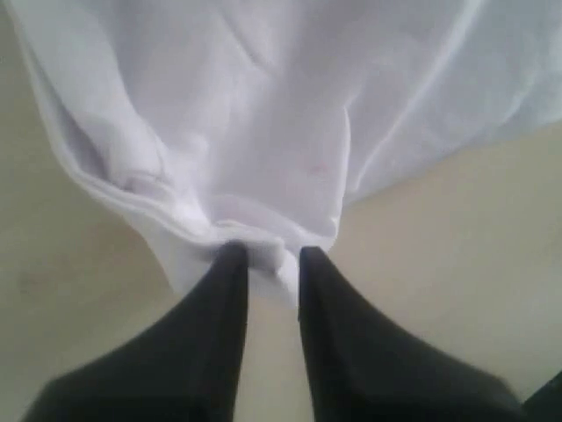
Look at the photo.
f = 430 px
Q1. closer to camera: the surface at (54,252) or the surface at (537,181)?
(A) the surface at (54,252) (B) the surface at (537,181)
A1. (A)

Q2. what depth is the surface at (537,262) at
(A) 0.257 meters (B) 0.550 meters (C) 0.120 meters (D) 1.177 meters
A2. (A)

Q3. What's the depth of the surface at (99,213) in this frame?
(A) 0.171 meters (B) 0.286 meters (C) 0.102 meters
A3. (A)

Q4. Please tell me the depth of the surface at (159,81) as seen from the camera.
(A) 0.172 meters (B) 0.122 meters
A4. (A)

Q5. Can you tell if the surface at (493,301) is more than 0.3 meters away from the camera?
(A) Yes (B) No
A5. (B)

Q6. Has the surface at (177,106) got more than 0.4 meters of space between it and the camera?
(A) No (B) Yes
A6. (A)

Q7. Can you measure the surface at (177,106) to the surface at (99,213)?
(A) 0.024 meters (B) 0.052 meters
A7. (B)

